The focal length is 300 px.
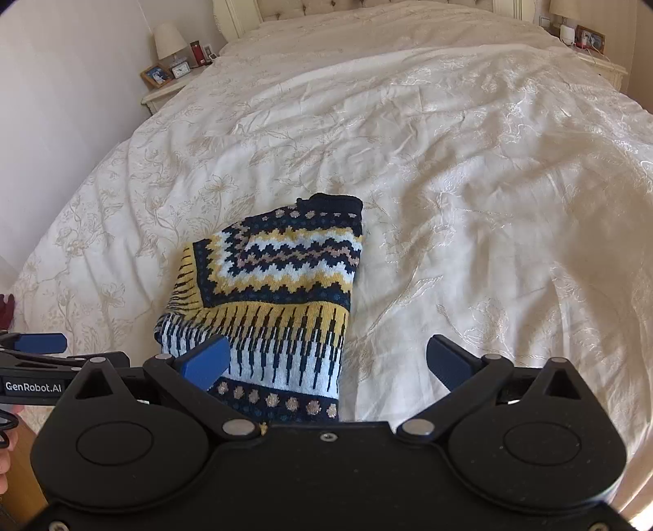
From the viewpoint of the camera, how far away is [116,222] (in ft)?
1.556

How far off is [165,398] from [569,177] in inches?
18.66

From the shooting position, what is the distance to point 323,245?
31.7 centimetres

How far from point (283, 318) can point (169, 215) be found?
13.13 inches

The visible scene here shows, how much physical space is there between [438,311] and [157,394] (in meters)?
0.265

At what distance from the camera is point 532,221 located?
1.047 ft

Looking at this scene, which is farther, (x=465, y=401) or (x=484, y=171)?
(x=484, y=171)

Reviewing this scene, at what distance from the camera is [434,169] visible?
1.339 ft

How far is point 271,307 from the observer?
0.928 ft

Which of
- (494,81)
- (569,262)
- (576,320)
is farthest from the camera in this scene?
(494,81)

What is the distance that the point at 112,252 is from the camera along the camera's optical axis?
0.436 metres

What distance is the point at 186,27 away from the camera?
1.347 meters

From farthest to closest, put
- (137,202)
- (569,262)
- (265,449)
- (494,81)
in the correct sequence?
(494,81), (137,202), (569,262), (265,449)

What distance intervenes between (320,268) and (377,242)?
0.090 m

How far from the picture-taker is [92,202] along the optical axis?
532 mm

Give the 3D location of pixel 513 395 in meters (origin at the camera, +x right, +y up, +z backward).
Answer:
(0.057, -0.039, -0.076)

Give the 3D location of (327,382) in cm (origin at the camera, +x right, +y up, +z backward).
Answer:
(-0.2, -9.4, -23.8)

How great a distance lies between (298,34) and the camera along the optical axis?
1.048 metres

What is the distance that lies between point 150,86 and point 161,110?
107.2 centimetres

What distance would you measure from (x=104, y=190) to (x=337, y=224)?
1.909 ft

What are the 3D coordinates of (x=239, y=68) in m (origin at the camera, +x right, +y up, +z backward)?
(-0.344, 0.752, -0.934)

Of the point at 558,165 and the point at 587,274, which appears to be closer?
the point at 587,274

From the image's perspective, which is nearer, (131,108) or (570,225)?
(570,225)
